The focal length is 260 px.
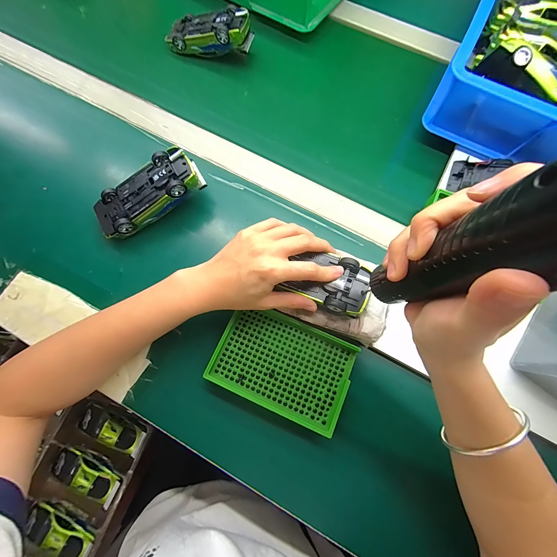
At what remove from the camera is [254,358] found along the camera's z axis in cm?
27.3

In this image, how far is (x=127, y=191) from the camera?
29.7 cm

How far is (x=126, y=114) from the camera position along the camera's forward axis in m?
0.36

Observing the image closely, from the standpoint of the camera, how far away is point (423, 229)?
5.31 inches

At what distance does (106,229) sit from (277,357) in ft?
0.79

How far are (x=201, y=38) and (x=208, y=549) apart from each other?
0.60 metres

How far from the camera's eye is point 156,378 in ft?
0.92

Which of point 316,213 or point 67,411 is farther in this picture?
point 67,411

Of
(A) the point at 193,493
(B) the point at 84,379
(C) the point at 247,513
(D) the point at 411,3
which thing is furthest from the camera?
(D) the point at 411,3

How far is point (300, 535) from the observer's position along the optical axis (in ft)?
1.05

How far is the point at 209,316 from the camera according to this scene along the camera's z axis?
29.5 centimetres

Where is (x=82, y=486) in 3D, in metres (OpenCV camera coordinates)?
(-0.316, 0.336, 0.420)

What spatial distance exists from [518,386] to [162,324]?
36.9 centimetres

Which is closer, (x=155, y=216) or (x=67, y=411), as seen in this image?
(x=155, y=216)

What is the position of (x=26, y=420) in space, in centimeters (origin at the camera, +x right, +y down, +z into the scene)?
(-22.0, 12.4, 22.7)

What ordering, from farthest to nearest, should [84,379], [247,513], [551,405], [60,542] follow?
[60,542] → [247,513] → [551,405] → [84,379]

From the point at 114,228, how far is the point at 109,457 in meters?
0.39

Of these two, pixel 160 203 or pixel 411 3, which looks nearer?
pixel 160 203

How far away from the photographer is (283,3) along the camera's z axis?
0.39 m

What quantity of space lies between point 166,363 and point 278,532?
0.813ft

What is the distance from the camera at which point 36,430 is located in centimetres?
23.3

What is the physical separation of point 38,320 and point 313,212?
343 millimetres

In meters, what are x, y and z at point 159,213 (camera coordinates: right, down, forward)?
(-0.140, -0.077, 0.307)
